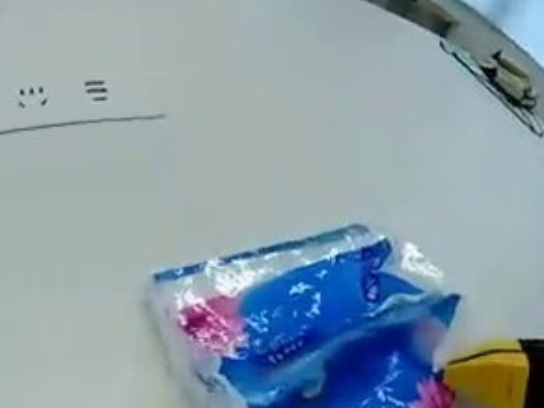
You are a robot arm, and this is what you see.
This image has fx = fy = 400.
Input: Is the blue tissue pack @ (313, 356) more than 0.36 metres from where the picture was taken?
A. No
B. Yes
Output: A. No
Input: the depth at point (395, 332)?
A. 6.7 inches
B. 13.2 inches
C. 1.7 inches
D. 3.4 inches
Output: A. 6.7 inches
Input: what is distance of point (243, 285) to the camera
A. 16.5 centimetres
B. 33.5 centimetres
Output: A. 16.5 centimetres
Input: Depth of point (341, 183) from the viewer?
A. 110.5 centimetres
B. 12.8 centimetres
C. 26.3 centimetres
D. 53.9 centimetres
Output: C. 26.3 centimetres
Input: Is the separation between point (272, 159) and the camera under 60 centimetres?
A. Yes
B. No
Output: A. Yes
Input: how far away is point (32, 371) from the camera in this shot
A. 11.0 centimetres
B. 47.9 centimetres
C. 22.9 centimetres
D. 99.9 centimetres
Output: A. 11.0 centimetres
